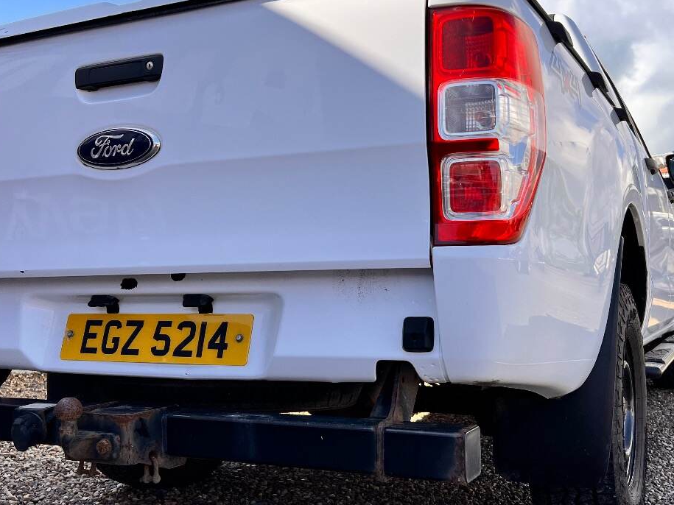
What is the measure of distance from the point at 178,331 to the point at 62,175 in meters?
0.62

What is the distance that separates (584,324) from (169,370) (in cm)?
120

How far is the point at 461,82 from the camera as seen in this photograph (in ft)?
6.18

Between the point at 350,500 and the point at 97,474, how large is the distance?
109 cm

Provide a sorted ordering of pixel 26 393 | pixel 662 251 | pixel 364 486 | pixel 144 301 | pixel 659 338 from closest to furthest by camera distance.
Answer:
pixel 144 301, pixel 364 486, pixel 662 251, pixel 659 338, pixel 26 393

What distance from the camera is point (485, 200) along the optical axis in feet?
6.05

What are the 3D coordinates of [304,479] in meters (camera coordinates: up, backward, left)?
(-1.04, -3.54, 0.15)

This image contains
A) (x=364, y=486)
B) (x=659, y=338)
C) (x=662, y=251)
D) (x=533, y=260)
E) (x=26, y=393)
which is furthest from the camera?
(x=26, y=393)

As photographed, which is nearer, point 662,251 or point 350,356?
point 350,356

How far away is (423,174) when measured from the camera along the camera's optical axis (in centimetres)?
191

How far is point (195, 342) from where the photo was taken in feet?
7.32

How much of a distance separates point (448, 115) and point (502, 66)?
18 centimetres

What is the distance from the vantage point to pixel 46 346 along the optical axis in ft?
8.13

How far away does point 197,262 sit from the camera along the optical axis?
219 cm

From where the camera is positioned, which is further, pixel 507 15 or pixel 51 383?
pixel 51 383

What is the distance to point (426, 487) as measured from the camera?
339 centimetres

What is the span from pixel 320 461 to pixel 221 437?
0.30 meters

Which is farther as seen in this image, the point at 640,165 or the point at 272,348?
the point at 640,165

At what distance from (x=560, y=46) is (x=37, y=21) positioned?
1.66 meters

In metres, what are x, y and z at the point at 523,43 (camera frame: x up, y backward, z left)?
(0.54, -1.97, -0.48)

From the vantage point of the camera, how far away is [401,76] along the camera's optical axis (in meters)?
1.95

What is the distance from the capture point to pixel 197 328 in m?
2.24

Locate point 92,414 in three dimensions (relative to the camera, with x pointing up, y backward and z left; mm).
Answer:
(-456, -2209, 688)
